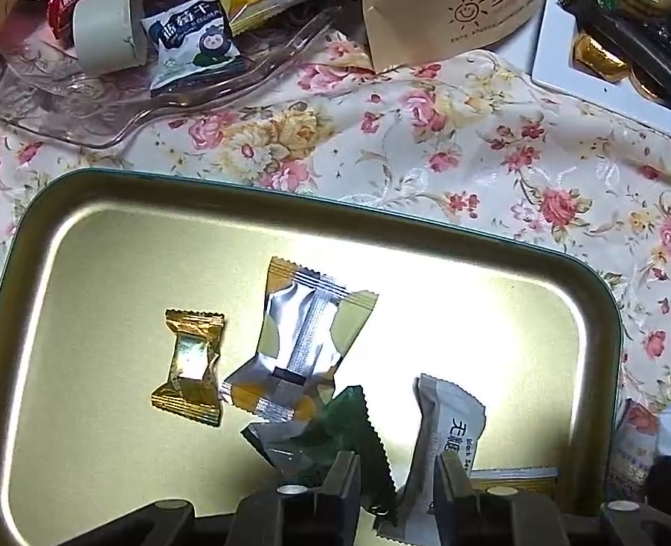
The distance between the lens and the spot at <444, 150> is 27.5 centimeters.
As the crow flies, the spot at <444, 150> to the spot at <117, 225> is 17.1 centimeters.
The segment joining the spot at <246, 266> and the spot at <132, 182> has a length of 7.4 centimeters.
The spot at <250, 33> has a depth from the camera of 27.8 centimeters.
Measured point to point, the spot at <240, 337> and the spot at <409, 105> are 13.8 centimeters apart.
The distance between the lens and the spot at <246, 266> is 26.8 centimeters.
